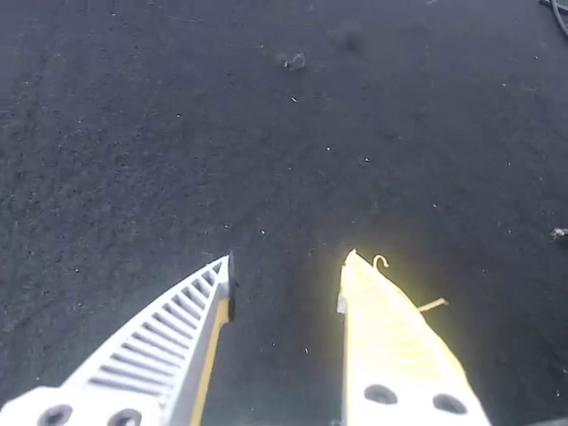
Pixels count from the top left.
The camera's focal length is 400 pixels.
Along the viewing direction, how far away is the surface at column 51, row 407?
It's about 0.068 metres away.
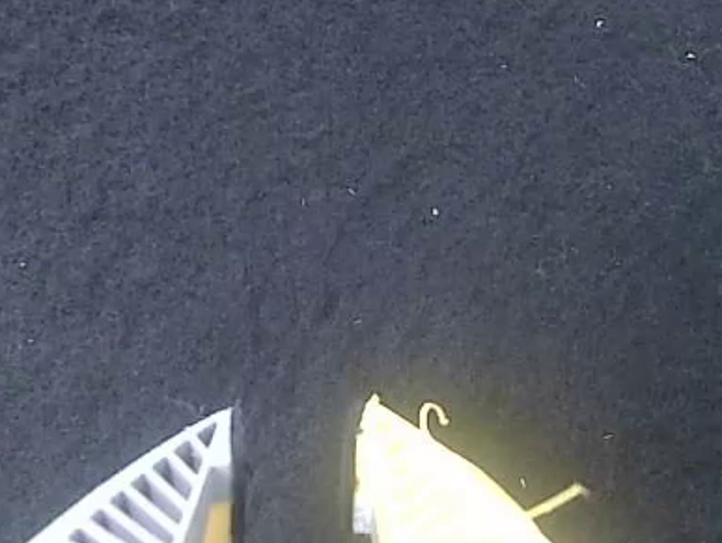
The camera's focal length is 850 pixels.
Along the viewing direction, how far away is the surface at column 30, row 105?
It's about 0.199 metres away.
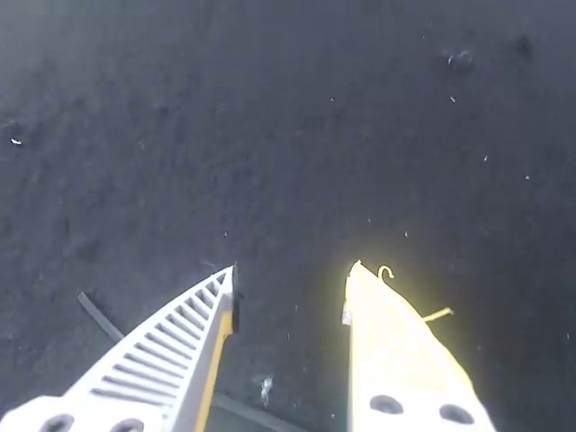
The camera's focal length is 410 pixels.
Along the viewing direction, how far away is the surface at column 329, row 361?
It's about 0.178 metres away.
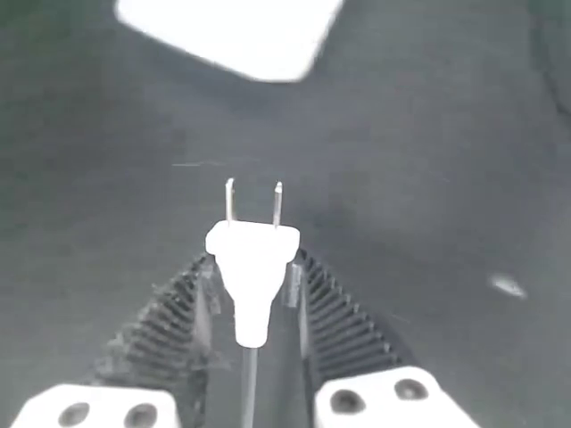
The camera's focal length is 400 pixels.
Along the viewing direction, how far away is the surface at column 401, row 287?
It's about 0.163 metres away.
